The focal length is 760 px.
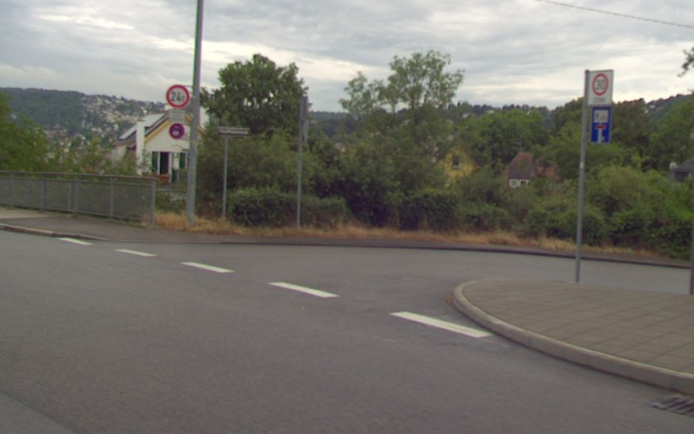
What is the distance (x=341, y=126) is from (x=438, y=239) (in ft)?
15.8

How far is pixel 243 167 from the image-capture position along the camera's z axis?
22.2 m

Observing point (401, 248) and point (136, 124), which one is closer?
point (401, 248)

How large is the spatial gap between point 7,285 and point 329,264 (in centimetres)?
588

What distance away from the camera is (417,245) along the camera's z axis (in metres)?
20.6

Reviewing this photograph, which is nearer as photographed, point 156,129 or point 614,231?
point 614,231

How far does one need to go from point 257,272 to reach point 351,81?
118 feet

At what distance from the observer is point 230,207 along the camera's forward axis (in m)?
20.2

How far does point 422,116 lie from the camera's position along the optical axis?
169ft

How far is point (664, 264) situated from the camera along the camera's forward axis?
23536 mm

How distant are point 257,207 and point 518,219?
9.60m

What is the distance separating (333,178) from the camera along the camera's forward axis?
22212 millimetres

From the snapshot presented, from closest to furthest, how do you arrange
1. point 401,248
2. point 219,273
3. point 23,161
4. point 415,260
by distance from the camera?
1. point 219,273
2. point 415,260
3. point 401,248
4. point 23,161

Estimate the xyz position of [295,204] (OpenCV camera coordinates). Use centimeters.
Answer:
(-138, -34, 2086)

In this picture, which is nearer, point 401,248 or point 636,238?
point 401,248

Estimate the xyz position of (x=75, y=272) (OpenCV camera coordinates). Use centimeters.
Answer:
(-416, 82, 1208)

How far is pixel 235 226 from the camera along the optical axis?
797 inches

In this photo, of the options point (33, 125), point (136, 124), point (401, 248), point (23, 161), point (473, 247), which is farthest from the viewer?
point (136, 124)

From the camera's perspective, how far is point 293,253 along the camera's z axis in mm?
16554

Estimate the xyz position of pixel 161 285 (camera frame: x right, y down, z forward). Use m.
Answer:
(-2.55, 0.91, 10.78)

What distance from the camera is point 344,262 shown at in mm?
14894

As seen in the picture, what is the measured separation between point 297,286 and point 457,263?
710 cm

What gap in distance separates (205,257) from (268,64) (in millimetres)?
34654
